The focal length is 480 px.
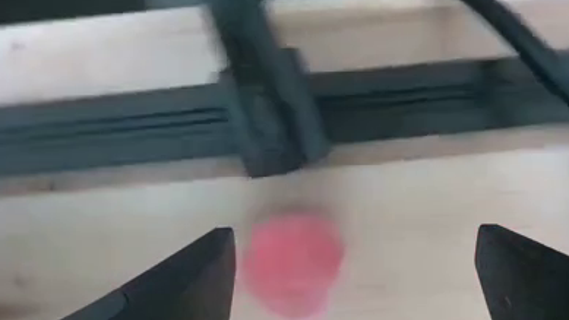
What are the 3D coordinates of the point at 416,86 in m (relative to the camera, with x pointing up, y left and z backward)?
(0.020, -0.035, -0.126)

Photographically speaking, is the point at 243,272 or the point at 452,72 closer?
the point at 452,72

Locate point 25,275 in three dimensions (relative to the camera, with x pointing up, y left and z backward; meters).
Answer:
(-0.038, 0.085, -0.160)

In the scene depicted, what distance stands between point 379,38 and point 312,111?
39 millimetres

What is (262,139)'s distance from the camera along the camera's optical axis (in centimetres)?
12.3

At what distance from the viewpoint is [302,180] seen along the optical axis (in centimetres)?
15.1

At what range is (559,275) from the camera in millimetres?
75

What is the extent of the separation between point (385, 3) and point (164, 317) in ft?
0.375

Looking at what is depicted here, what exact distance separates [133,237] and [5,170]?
0.042m

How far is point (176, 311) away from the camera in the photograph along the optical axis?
7.1cm

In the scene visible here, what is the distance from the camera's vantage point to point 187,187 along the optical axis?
0.154 m

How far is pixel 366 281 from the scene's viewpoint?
15.2 centimetres

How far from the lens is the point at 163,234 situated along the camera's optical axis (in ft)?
0.511

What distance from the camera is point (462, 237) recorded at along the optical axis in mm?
148

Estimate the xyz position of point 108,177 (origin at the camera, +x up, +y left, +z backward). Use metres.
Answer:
(-0.006, 0.056, -0.155)

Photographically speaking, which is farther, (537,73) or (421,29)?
(421,29)

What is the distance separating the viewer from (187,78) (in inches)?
5.91

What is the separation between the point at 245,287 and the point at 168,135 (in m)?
0.056

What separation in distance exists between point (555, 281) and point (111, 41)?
136mm

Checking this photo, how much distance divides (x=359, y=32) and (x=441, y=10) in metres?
0.026
